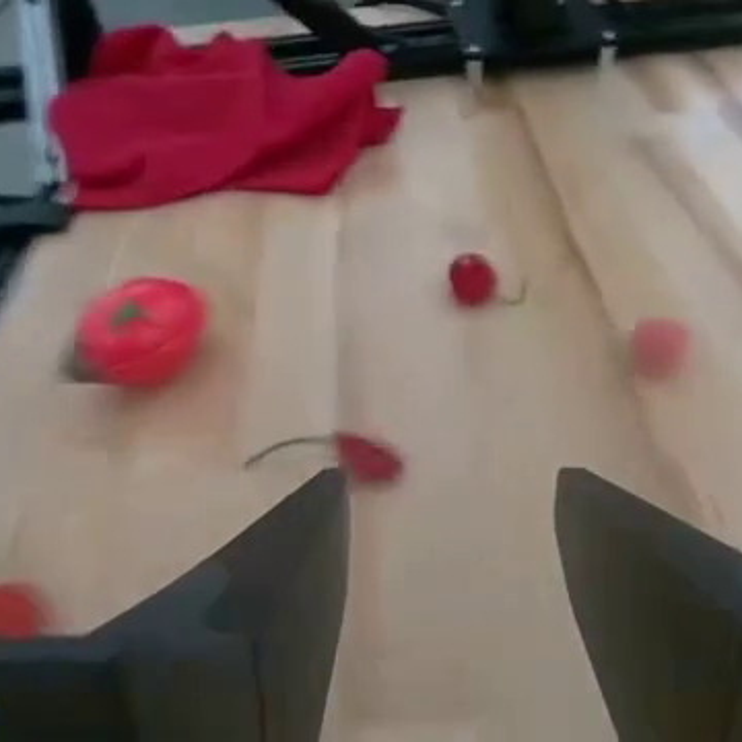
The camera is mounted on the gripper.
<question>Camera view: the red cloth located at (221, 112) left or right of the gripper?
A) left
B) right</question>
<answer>A</answer>
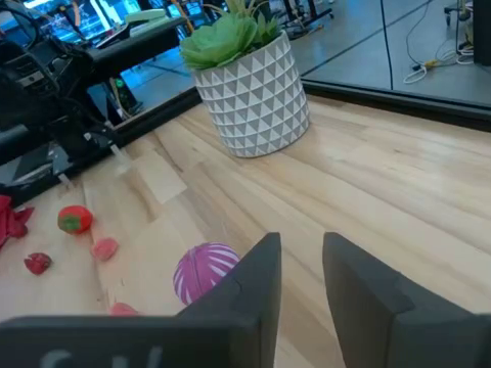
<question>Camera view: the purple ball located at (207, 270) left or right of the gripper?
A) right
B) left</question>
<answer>B</answer>
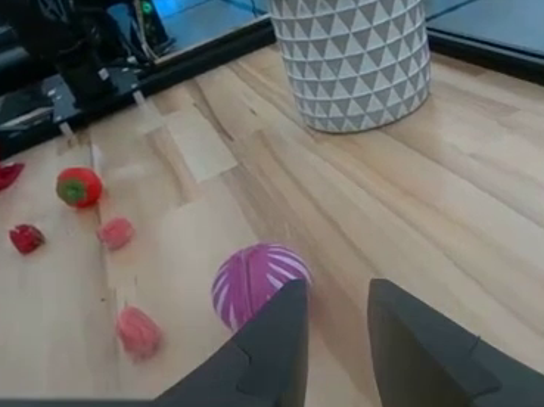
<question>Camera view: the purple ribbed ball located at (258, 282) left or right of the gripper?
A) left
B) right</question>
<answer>A</answer>
